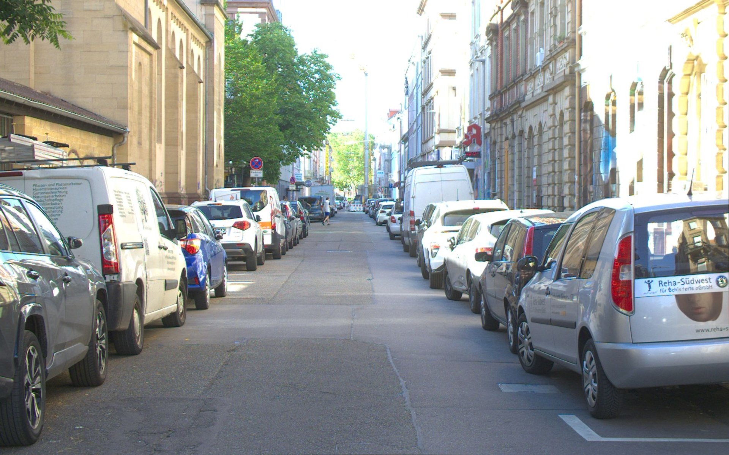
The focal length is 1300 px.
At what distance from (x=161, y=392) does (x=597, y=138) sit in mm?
22379

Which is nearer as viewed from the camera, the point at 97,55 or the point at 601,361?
the point at 601,361

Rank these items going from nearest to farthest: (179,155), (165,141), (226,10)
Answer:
1. (165,141)
2. (179,155)
3. (226,10)

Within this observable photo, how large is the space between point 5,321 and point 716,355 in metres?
4.70

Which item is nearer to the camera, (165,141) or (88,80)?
(88,80)

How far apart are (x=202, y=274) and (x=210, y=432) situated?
9256 millimetres

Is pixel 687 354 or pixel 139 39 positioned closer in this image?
pixel 687 354

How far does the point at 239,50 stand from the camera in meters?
65.9

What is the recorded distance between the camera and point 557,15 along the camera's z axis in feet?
129

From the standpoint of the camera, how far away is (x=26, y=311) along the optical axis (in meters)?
7.87

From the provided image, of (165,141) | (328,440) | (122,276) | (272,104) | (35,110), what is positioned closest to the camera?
(328,440)

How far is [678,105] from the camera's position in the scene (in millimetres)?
23851

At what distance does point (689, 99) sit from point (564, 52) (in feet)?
43.4

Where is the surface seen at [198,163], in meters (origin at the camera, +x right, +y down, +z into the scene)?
(-6.76, -2.43, 53.87)

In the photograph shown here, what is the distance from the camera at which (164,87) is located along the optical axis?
4164 cm

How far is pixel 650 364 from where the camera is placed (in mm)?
8925

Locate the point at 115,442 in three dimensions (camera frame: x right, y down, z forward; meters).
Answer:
(-1.61, 1.43, 8.49)

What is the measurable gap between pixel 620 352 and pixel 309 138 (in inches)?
2681

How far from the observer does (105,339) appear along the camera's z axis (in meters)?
10.8

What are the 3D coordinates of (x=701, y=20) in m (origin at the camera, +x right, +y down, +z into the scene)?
(5.45, -3.24, 20.92)

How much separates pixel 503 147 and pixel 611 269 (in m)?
41.9

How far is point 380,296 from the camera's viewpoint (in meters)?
22.3

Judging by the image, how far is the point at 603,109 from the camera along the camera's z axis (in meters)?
31.5
